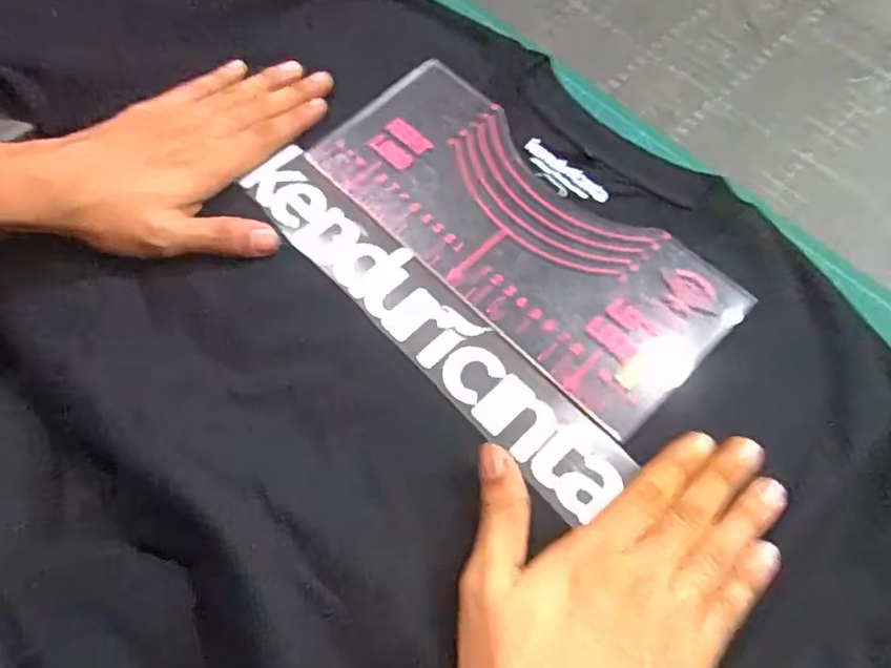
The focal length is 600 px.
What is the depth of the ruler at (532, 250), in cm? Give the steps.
Edges: (379, 95), (690, 377)
Actual size ≈ 25.1 cm
Size in the image = √((690 − 379)² + (377 − 95)²) = 420 px
Depth = focal length × actual size ÷ size in the image = 600 × 25.1 ÷ 420 = 35.9 cm
